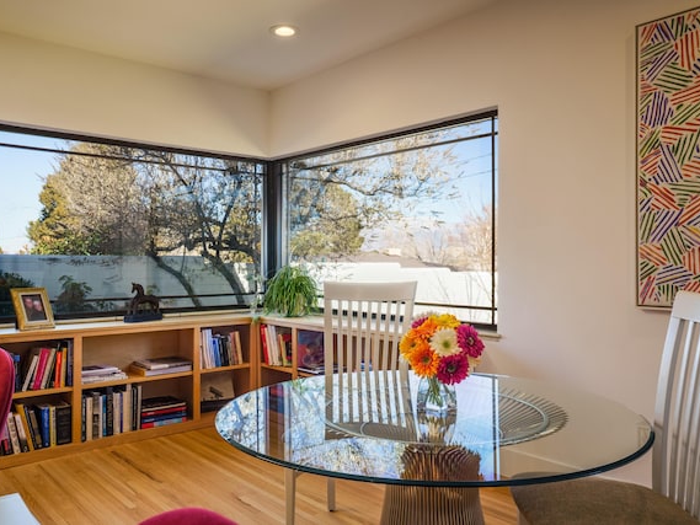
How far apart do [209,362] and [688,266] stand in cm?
304

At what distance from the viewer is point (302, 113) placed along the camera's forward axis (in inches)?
176

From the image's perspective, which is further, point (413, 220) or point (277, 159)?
point (277, 159)

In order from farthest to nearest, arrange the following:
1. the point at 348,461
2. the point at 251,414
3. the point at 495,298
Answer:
1. the point at 495,298
2. the point at 251,414
3. the point at 348,461

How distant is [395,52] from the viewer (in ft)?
12.2

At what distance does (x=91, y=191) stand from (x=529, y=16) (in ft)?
9.64

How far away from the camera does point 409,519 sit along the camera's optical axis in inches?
70.2

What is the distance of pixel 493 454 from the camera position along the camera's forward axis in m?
1.41

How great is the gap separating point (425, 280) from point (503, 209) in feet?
2.59

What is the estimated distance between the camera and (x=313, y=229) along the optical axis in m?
4.55

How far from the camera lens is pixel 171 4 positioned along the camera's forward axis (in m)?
3.13

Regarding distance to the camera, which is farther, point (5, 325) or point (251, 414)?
point (5, 325)

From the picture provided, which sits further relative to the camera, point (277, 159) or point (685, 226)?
point (277, 159)

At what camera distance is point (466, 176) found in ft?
11.3

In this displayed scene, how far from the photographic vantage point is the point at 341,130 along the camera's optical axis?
4.13 m

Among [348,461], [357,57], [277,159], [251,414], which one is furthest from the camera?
[277,159]

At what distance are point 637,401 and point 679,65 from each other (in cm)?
143

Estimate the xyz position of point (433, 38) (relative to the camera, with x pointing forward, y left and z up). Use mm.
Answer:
(3488, -498, 1334)

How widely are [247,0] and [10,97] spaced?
5.26ft

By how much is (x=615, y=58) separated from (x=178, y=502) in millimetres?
2914

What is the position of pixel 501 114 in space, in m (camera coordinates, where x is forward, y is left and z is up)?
(3.13, -0.81, 0.79)

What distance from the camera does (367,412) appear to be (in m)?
1.77

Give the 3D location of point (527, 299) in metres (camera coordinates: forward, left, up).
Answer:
(3.01, -0.91, -0.19)
